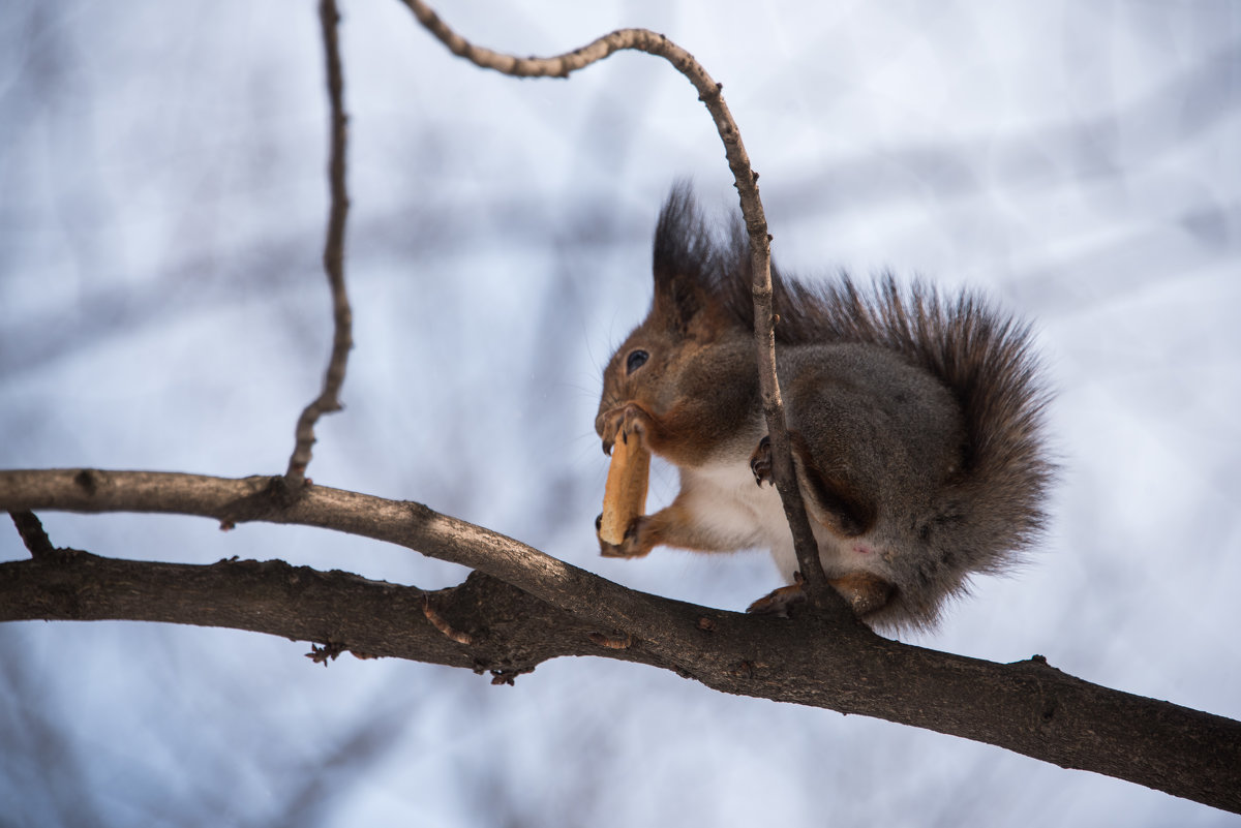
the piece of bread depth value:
58.0 centimeters.
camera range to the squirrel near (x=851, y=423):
52.6 centimeters.
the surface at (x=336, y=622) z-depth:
47.9 centimeters.
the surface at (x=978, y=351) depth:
57.0 centimeters.
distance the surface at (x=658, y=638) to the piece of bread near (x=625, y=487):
10.7 centimeters.
